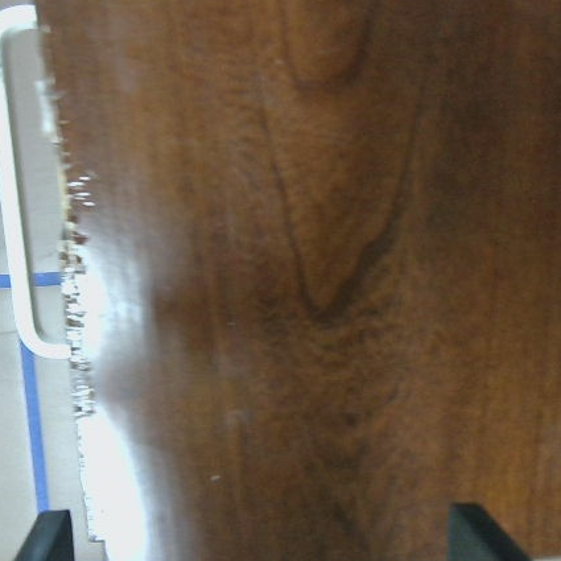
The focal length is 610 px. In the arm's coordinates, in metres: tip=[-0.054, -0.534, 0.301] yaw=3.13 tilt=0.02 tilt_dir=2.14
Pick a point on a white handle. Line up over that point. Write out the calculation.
White handle: pixel (15, 20)
Where the gripper would land: (236, 403)
Gap right in the image ≈ -0.098 m
Gap up in the image ≈ 0.173 m
Image right, in the arm's axes = (cos(yaw), sin(yaw)) = (cos(3.13), sin(3.13)) = (-1.000, 0.012)
Image up, in the arm's axes = (-sin(yaw), cos(yaw)) = (-0.012, -1.000)
Move = gap right · image right + gap up · image up = -0.098 · (-1.000, 0.012) + 0.173 · (-0.012, -1.000) = (0.096, -0.174) m
New position = tip + move = (-0.054, -0.534) + (0.096, -0.174) = (0.042, -0.708) m
Distance to move = √(0.096² + (-0.174)²) = 0.199 m
Lined up before moving (within 0.02 m)? 0.199 ≥ 0.02, so no
